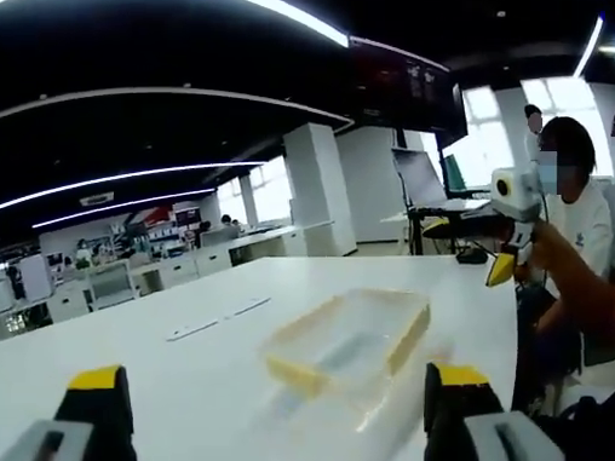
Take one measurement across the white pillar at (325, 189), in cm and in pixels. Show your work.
Actual size ≈ 101.9 cm
Edges: (293, 195), (345, 186)
Size in the image = √((345 − 293)² + (195 − 186)²) = 53 px
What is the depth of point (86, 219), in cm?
519.4
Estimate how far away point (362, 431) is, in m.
0.19
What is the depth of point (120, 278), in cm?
203.1
